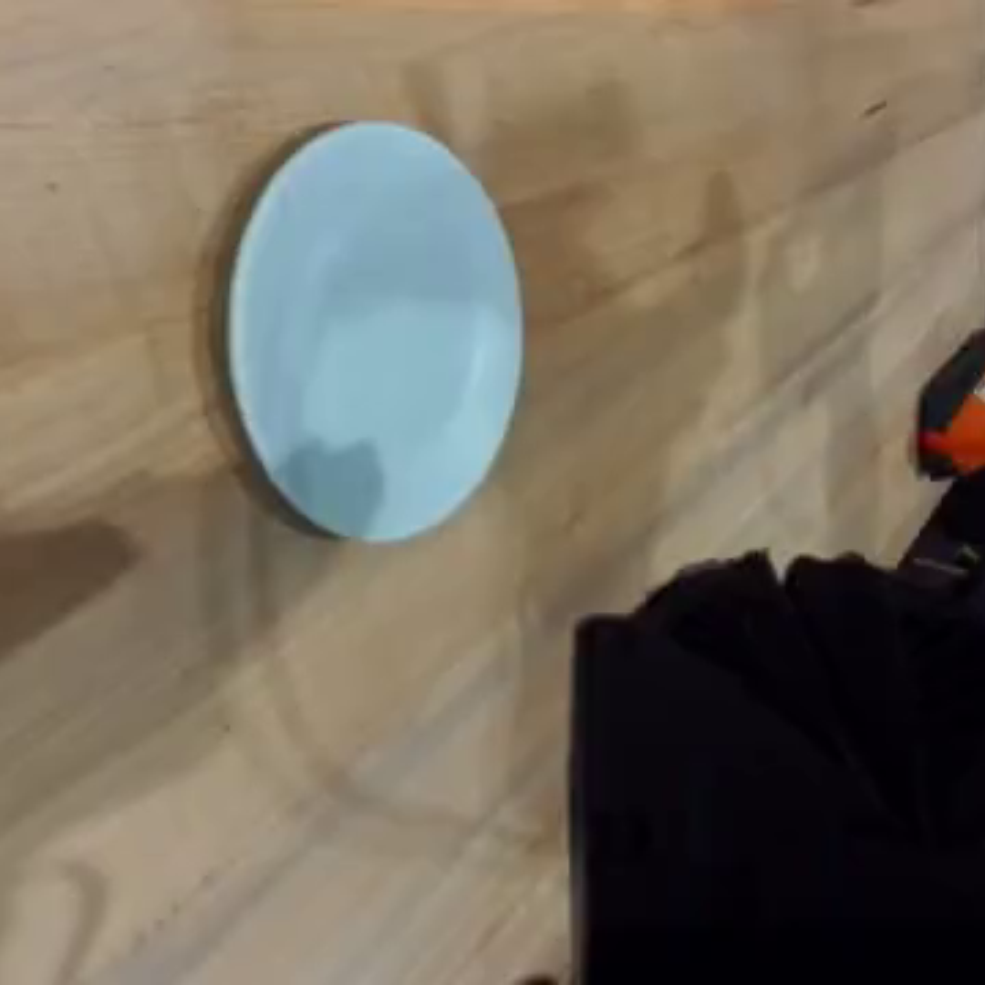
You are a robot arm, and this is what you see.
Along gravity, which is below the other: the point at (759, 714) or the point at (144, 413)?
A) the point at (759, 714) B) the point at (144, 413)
B
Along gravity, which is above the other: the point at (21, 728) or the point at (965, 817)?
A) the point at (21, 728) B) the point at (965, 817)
B
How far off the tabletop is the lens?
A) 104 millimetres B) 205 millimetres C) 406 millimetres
B
